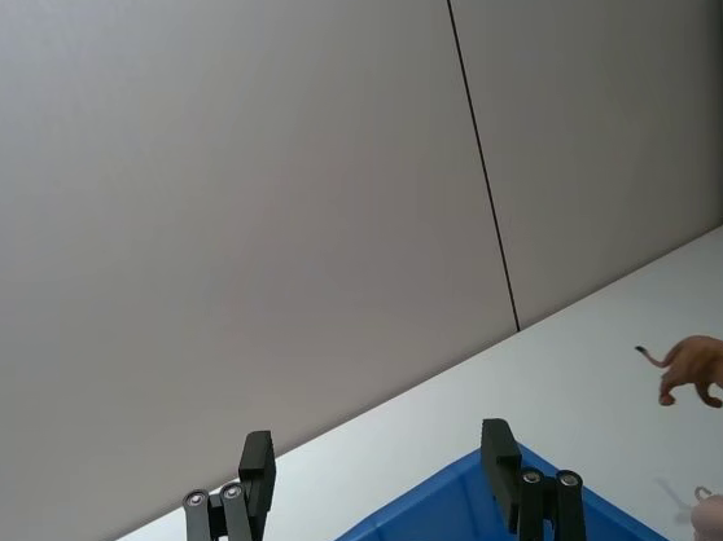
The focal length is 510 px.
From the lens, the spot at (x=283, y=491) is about 524 millimetres away.
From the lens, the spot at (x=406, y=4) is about 560 millimetres away.
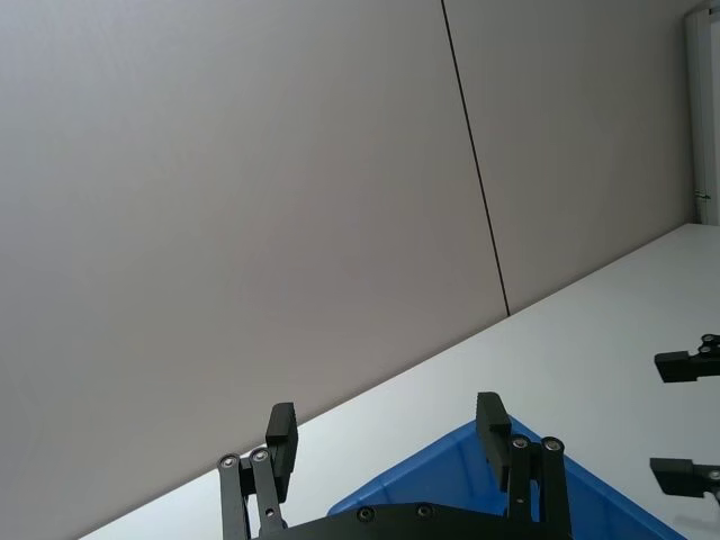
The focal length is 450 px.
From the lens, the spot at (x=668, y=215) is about 789 millimetres away.
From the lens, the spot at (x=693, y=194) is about 796 millimetres away.
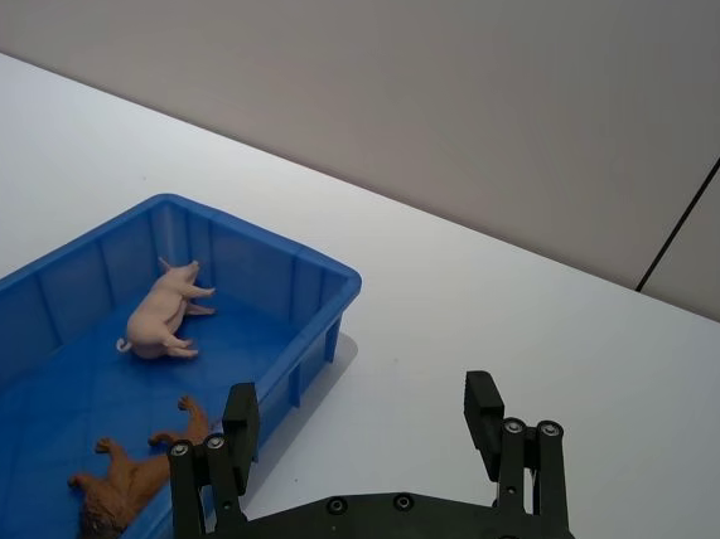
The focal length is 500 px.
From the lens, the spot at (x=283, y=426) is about 332 millimetres away.
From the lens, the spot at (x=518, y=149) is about 490 millimetres away.
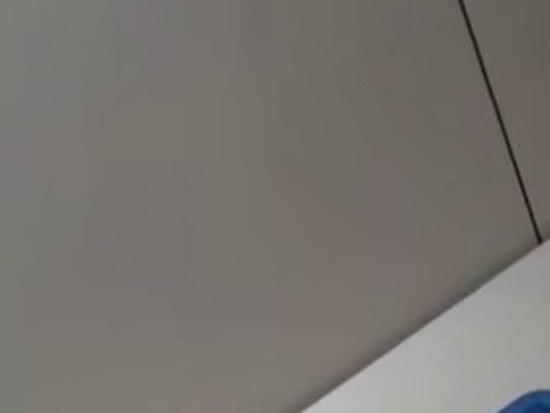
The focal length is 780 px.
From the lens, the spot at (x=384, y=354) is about 627 millimetres away.
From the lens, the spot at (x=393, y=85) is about 602 millimetres away.
